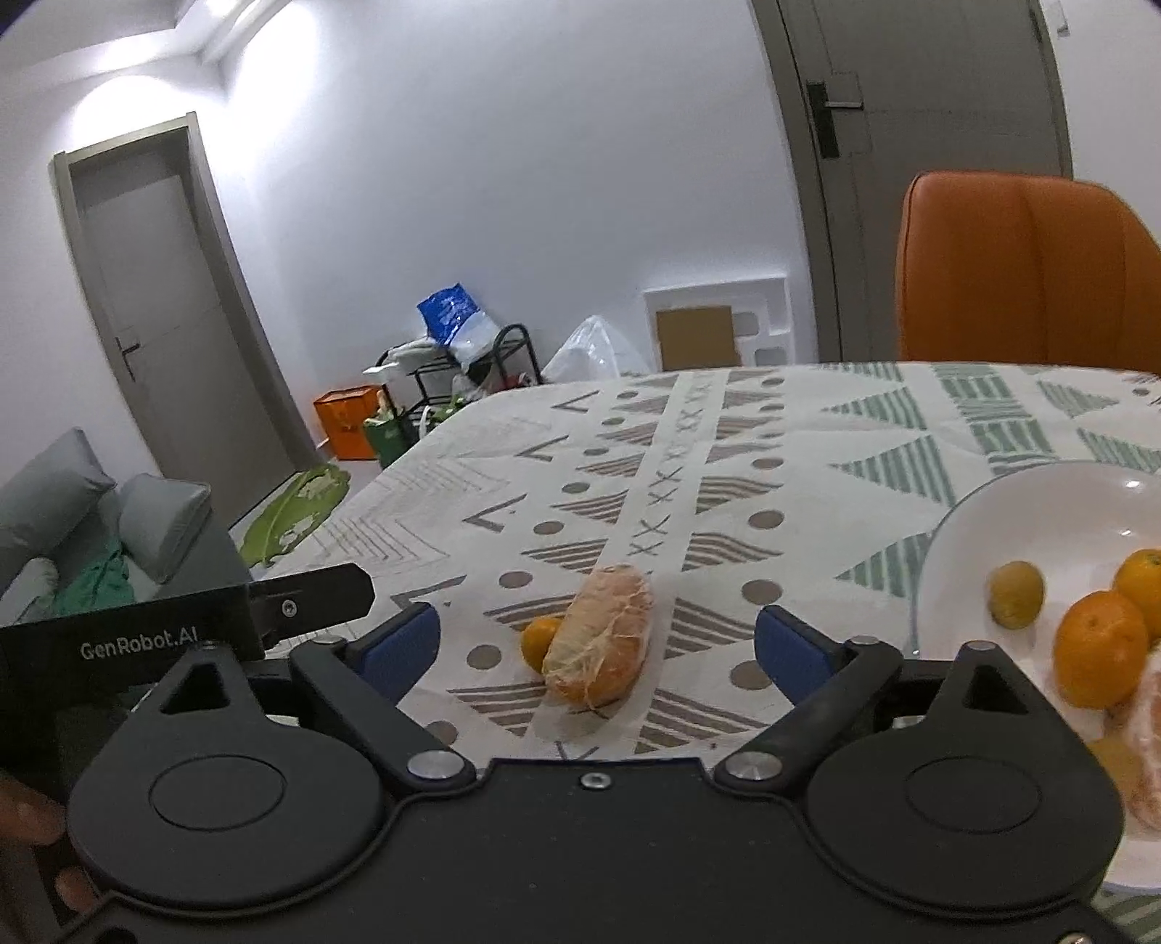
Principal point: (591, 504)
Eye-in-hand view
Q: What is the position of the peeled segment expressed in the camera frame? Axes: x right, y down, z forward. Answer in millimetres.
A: 1, 63, 211
